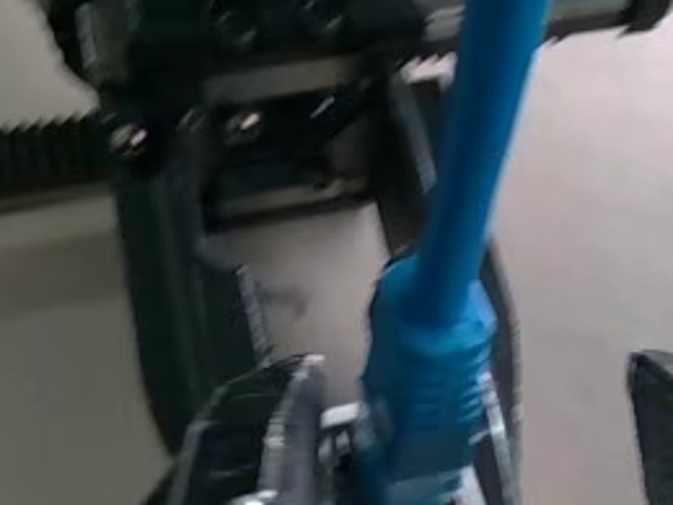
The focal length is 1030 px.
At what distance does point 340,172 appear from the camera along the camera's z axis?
146 millimetres

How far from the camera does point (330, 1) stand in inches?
4.56

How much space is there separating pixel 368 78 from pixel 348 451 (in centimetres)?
4.6

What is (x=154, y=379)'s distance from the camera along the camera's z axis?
0.382ft

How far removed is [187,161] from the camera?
123mm

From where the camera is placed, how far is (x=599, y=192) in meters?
0.170

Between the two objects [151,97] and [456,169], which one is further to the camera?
[151,97]

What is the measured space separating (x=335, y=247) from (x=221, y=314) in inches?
1.90

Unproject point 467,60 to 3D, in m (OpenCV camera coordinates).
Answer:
(0.009, -0.012, 0.067)

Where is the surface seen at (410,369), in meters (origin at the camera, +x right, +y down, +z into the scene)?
(0.006, 0.009, 0.082)

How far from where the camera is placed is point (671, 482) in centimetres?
8.3

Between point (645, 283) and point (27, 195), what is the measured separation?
3.67 inches

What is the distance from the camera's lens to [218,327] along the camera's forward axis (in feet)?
0.381

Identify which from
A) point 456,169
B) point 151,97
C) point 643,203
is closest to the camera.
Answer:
point 456,169

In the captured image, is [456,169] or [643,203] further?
[643,203]

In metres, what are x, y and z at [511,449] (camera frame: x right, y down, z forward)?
(0.021, 0.024, 0.121)

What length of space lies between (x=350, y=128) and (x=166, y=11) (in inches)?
1.42

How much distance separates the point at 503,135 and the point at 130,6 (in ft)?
0.179

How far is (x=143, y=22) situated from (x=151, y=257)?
1.06 inches

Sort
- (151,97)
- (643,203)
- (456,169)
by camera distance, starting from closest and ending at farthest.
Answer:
(456,169), (151,97), (643,203)

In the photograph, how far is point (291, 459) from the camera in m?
0.076

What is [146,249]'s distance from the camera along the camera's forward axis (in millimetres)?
120
